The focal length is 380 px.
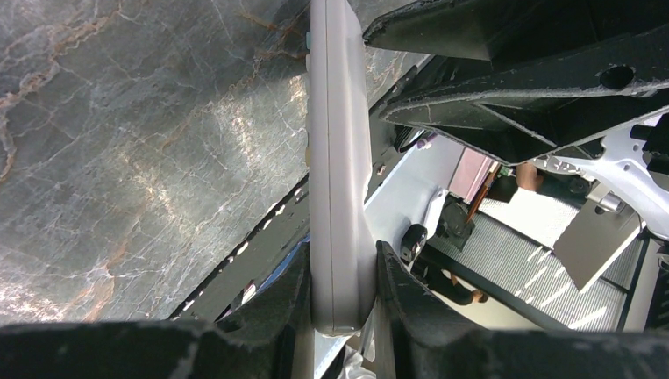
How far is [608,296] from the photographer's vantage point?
12.348 ft

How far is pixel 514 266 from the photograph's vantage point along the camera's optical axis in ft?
12.846

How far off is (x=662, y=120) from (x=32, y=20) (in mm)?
317

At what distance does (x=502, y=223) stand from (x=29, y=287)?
4.226m

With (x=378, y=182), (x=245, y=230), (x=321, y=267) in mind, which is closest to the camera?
(x=321, y=267)

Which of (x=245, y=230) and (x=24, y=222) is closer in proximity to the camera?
(x=24, y=222)

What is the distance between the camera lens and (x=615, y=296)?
12.338 ft

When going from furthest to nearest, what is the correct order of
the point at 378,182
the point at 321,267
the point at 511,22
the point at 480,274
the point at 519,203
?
1. the point at 480,274
2. the point at 519,203
3. the point at 378,182
4. the point at 511,22
5. the point at 321,267

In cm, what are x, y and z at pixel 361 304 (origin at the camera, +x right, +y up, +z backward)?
(0.8, -3.3, -10.6)

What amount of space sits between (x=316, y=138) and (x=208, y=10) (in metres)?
0.055

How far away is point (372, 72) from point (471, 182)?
24.82 inches

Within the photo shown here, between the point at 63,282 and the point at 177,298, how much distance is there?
0.066 m

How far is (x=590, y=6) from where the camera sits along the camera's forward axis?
0.486ft

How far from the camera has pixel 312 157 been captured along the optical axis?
122 millimetres

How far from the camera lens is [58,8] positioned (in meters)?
0.092

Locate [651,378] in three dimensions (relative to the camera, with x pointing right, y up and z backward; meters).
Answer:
(0.026, -0.016, -0.030)

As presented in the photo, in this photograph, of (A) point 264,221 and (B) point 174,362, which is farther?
(A) point 264,221

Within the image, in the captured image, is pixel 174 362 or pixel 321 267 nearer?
pixel 174 362

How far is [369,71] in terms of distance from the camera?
9.64 inches

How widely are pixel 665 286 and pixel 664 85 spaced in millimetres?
4851

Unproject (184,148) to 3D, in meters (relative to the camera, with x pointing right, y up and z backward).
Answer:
(-0.057, 0.015, -0.147)

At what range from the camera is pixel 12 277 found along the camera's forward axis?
11.5 centimetres

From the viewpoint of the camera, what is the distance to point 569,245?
99.2 cm
